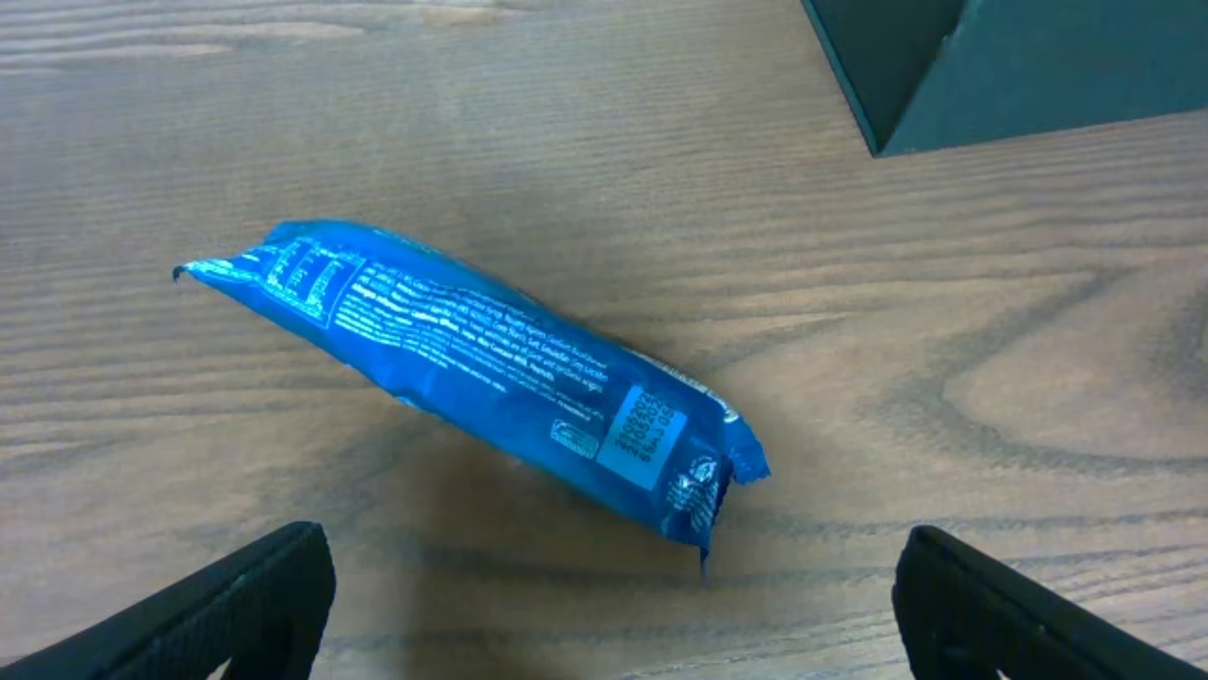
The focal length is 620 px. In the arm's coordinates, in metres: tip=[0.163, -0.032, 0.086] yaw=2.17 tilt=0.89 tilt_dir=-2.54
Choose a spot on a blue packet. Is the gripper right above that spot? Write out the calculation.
Blue packet: pixel (593, 412)
Going straight down, the gripper lands at: (604, 592)
Gap right in the image ~ -0.003 m
Gap up in the image ~ 0.043 m
Image right, in the arm's axes = (cos(yaw), sin(yaw)) = (cos(2.17), sin(2.17)) = (-0.564, 0.826)
Image up, in the arm's axes = (-sin(yaw), cos(yaw)) = (-0.826, -0.564)
Move = gap right * image right + gap up * image up = -0.003 * (-0.564, 0.826) + 0.043 * (-0.826, -0.564) = (-0.034, -0.027) m
Target = tip + move = (0.163, -0.032) + (-0.034, -0.027) = (0.129, -0.059) m
Length of the move = sqrt((-0.034)**2 + (-0.027)**2) = 0.043 m
Lined up (within 0.02 m)? 0.043 >= 0.02, so no
